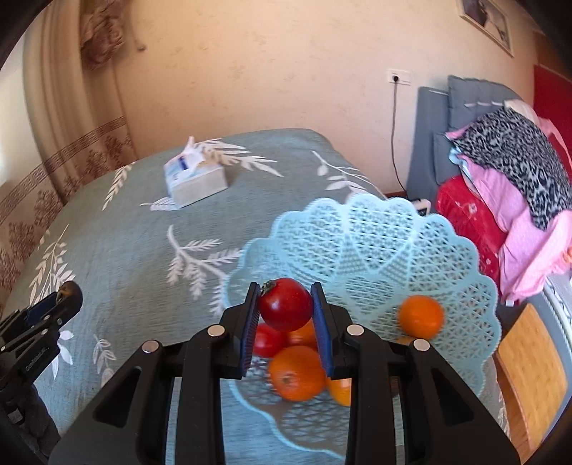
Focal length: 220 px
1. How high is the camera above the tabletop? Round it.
The camera is at 7 inches.
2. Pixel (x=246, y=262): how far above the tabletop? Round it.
It's 2 inches up.
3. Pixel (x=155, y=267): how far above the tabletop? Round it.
It's 0 inches up.
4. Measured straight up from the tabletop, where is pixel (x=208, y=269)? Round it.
It's 0 inches up.
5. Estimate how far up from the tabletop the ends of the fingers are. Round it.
The drop is 3 inches.
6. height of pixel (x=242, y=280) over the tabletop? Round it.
It's 2 inches up.
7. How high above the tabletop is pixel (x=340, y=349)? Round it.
It's 4 inches up.
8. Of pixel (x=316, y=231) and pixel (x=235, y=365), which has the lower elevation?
Pixel (x=316, y=231) is lower.
